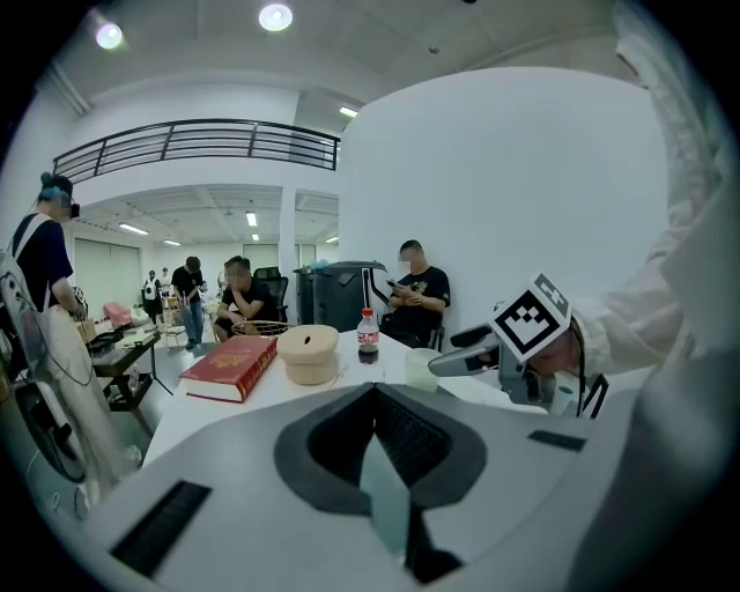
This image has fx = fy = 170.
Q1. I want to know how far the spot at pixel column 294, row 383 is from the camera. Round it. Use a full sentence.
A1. Seen from the camera, the spot at pixel column 294, row 383 lies at a depth of 39 centimetres.

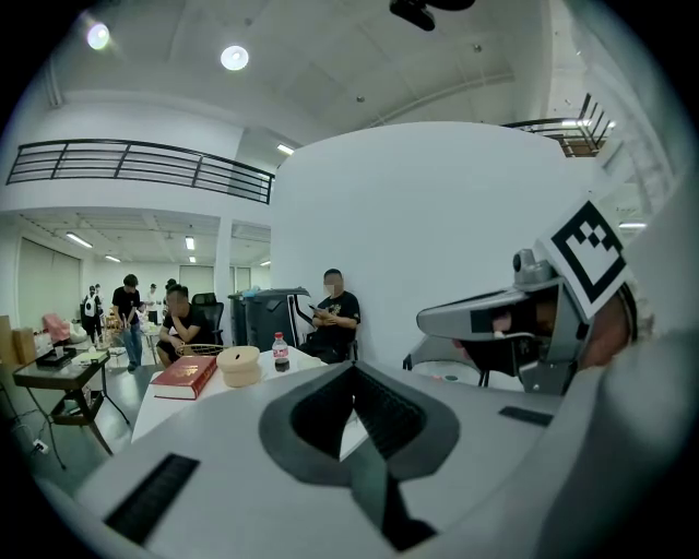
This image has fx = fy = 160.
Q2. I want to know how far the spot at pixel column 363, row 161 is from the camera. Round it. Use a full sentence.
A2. Seen from the camera, the spot at pixel column 363, row 161 lies at a depth of 160 centimetres.

